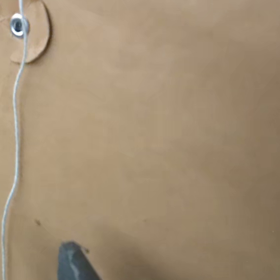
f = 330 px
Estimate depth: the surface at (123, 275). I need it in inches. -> About 4.3 in from the camera.
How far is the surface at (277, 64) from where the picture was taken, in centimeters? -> Its depth is about 7.9 cm.
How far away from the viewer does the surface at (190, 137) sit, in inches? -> The surface at (190, 137) sits about 3.6 in away.
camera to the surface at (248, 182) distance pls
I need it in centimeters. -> Its depth is about 9.0 cm.
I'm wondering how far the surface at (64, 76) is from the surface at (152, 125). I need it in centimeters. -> Close to 2.8 cm.
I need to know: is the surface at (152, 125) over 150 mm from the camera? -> Nope
